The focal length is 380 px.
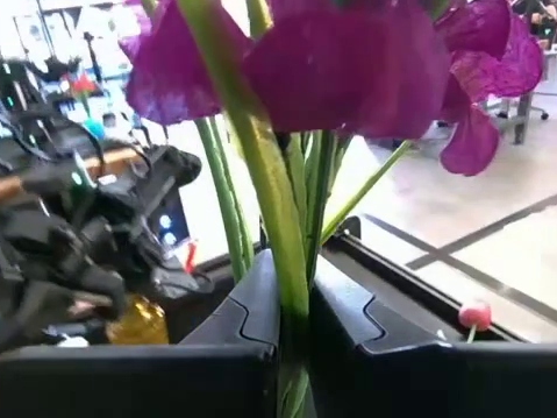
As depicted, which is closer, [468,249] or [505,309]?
[505,309]

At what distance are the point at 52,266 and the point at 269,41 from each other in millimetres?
414

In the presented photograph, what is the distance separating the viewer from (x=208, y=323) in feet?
0.212

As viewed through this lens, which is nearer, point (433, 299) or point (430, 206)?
point (433, 299)

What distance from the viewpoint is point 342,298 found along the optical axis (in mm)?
75

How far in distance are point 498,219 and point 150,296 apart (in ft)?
7.449

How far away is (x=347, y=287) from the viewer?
0.080m

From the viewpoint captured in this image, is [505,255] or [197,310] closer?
[197,310]

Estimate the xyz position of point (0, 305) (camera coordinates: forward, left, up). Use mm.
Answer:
(372, 286, -99)

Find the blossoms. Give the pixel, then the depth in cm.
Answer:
[355, 57], 7.3 cm

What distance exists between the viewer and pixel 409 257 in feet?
6.732

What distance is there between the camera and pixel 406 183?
2893 millimetres

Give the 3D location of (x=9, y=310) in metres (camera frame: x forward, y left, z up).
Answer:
(0.370, 0.274, -0.103)

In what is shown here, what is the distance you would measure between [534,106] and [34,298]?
479.1cm

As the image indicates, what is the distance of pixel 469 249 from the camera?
6.753ft

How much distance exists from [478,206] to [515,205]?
0.694 ft

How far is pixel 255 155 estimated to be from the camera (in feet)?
0.249

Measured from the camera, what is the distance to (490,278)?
183.3 centimetres
